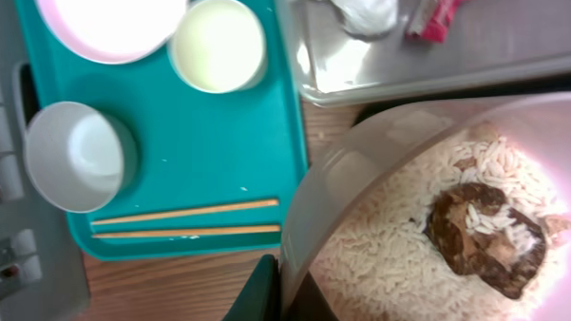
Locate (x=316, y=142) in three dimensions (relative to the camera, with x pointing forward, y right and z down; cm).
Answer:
(33.2, 3.4, -1.9)

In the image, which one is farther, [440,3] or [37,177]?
[37,177]

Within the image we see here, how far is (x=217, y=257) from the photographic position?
372 mm

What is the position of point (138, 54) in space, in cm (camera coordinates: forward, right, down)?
(33.2, -16.1, -11.6)

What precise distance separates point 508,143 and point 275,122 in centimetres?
23.9

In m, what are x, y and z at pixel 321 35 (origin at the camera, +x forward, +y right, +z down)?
(0.312, 0.037, -0.127)

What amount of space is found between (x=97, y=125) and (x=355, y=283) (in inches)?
14.07

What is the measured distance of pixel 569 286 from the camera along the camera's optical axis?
0.385 feet

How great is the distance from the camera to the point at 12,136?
1.080ft

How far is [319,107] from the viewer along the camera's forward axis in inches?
12.80

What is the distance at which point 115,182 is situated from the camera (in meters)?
0.366

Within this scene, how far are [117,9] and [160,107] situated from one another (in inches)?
4.59

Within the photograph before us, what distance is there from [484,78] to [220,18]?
24.9cm

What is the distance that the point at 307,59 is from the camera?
314 mm

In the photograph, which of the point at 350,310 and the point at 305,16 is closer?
the point at 350,310

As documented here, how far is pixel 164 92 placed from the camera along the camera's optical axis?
1.137 ft

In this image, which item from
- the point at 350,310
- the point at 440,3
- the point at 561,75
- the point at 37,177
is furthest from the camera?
the point at 37,177

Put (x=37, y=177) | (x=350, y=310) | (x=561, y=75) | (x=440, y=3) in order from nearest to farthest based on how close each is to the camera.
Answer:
(x=350, y=310)
(x=440, y=3)
(x=561, y=75)
(x=37, y=177)

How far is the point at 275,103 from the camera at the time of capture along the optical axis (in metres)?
0.330

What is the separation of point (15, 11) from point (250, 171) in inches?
12.76

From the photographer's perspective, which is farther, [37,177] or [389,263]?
[37,177]

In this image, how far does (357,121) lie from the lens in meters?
0.323

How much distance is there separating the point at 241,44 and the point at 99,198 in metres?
0.251
